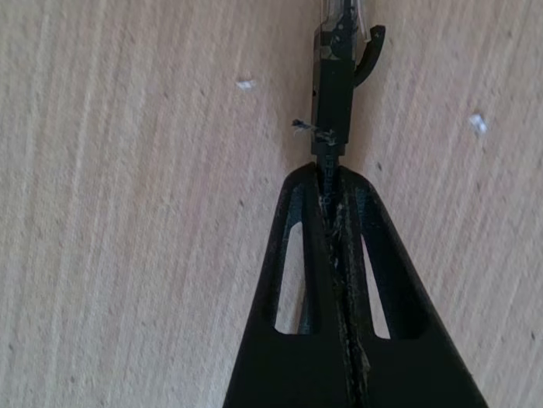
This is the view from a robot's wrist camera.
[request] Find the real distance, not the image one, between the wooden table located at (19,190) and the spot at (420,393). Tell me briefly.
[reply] Somewhere around 0.102m.
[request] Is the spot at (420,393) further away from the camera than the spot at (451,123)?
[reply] No.
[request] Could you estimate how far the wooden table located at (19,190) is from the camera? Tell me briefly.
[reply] Approximately 0.123m.
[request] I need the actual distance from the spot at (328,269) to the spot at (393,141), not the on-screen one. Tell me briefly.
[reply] About 0.042m.
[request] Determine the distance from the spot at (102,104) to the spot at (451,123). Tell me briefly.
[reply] ~0.083m
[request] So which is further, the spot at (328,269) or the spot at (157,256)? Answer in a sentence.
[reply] That would be the spot at (157,256).
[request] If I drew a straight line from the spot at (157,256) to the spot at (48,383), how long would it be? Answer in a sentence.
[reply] The distance is about 0.048m.
